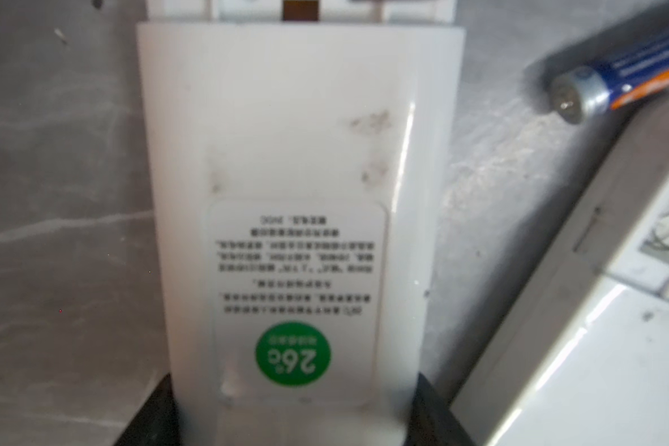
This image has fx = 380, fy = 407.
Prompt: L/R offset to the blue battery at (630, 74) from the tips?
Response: Roughly 63 millimetres right for the blue battery at (630, 74).

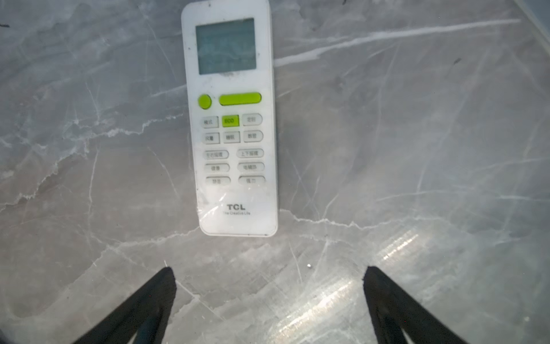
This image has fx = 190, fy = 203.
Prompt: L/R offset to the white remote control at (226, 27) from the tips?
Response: Roughly 24 millimetres left for the white remote control at (226, 27).

